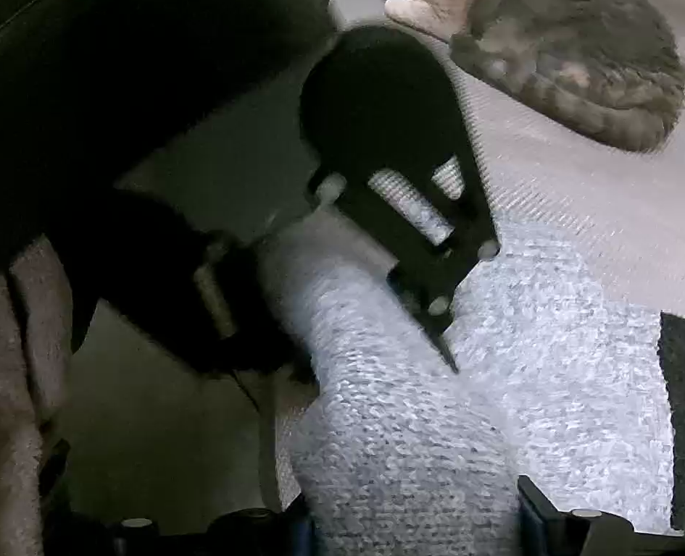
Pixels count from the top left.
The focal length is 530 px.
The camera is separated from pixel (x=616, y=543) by 79 millimeters.
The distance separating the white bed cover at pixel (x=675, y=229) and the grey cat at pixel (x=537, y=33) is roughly 234 millimeters.
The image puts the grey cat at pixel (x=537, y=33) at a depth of 469 millimeters.
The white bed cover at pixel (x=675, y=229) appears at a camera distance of 450 millimeters.
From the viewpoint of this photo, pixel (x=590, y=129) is 490 millimeters away.
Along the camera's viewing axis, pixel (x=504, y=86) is 502 millimeters out.
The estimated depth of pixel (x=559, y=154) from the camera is 466 millimeters.
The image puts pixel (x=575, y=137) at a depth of 492 millimeters.
